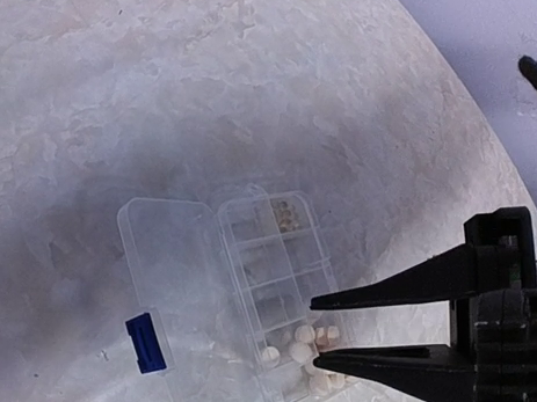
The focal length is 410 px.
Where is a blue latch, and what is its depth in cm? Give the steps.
Pixel: (142, 330)
Endpoints: (136, 316), (154, 371)
Span in pixels = √((154 − 136)² + (371 − 316)²) = 58 px
True span ≈ 2.4 cm
Depth = focal length × true span / span in pixels = 410 × 2.4 / 58 = 17.0 cm
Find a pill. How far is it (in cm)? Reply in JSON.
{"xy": [302, 352], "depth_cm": 24.7}
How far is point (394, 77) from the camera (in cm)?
38.9
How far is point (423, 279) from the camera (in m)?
0.159
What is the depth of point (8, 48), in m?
0.210
